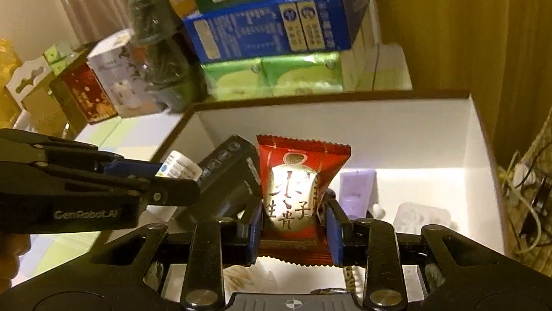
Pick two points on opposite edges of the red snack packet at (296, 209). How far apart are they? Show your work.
Real size ≈ 5.5 cm
Opposite edges: (291, 262), (304, 140)
Size in the image = √((304 − 291)² + (262 − 140)²) = 123 px
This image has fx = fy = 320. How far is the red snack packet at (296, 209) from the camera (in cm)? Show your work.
Distance from the camera = focal length × real size / size in the image = 320 × 5.5 / 123 = 14.3 cm
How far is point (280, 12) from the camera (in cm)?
43.0
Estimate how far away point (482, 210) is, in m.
0.23
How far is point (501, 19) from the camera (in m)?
0.54
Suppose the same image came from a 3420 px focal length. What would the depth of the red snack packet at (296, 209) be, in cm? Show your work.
Distance from the camera = focal length × real size / size in the image = 3420 × 5.5 / 123 = 152.9 cm
